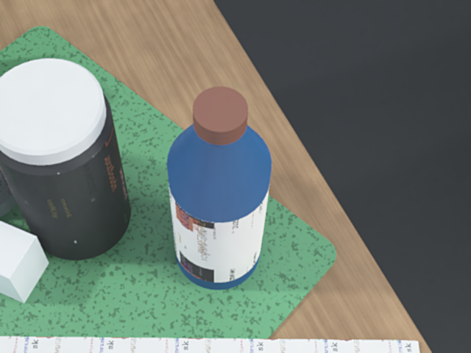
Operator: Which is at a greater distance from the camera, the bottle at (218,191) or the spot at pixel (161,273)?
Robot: spot at pixel (161,273)
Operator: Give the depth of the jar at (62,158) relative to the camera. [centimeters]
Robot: 43.6
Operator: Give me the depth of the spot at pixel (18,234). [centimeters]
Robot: 51.4
